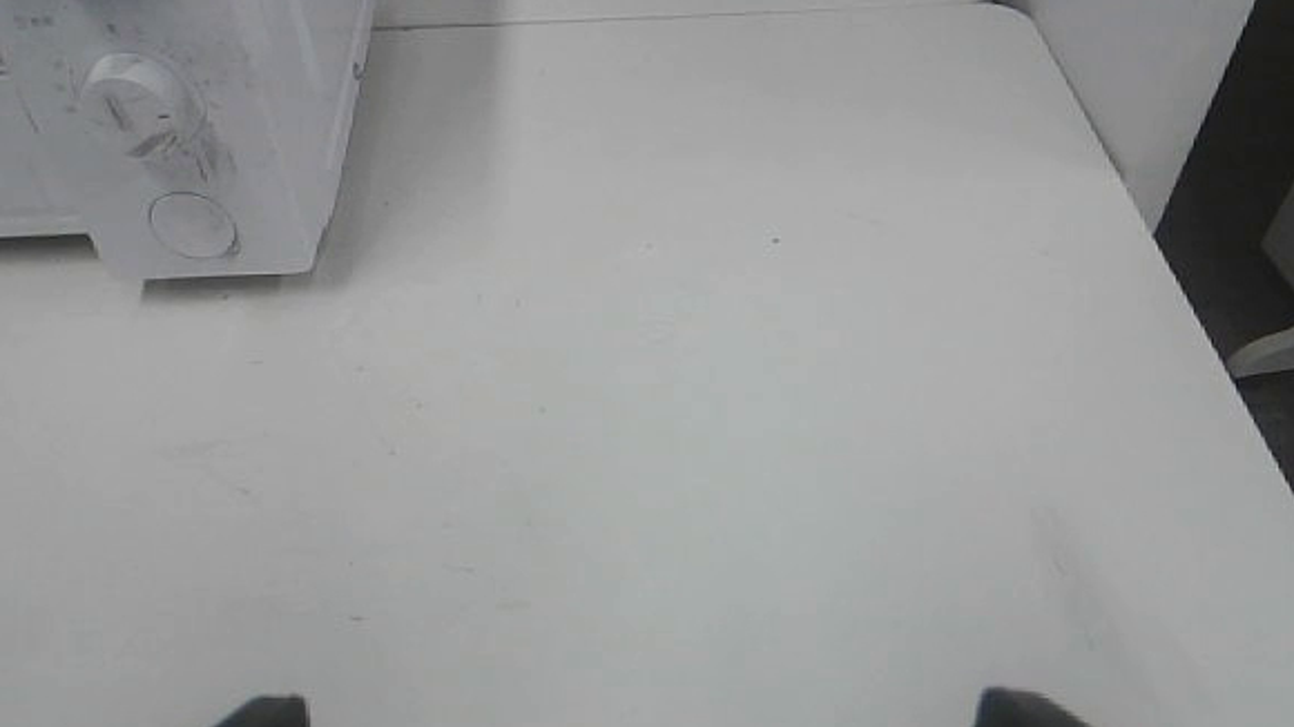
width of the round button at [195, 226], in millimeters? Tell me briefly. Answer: Edge to edge, the round button at [195, 226] spans 34 mm.
